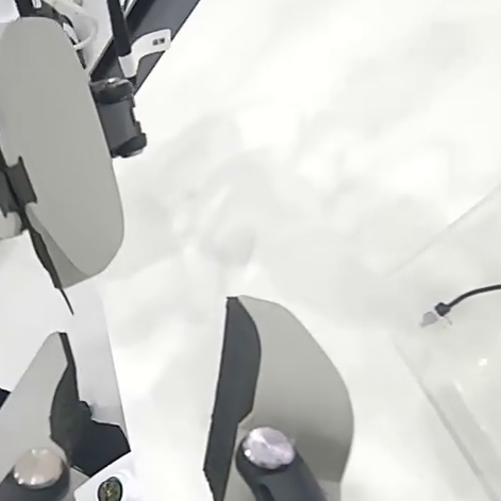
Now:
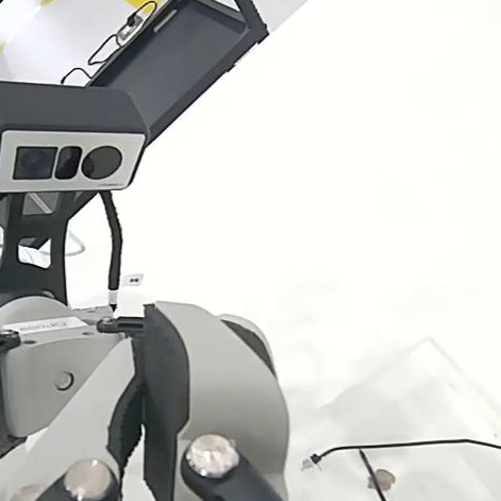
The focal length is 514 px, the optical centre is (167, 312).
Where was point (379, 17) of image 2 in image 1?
out of view
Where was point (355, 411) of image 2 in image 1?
out of view
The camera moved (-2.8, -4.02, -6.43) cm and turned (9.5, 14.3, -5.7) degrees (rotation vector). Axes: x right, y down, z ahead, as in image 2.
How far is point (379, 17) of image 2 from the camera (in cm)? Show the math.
In image 1: out of view, so can't triangulate
Depth: about 44.0 cm
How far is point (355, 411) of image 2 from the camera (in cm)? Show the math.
In image 1: out of view, so can't triangulate
Depth: about 29.9 cm
